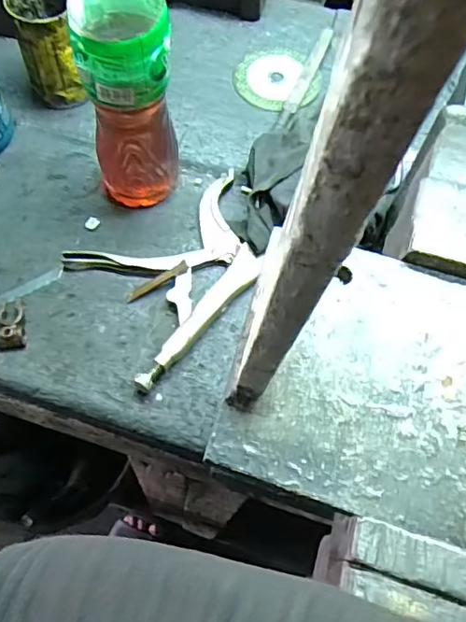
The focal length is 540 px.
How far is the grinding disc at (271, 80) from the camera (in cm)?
62.7
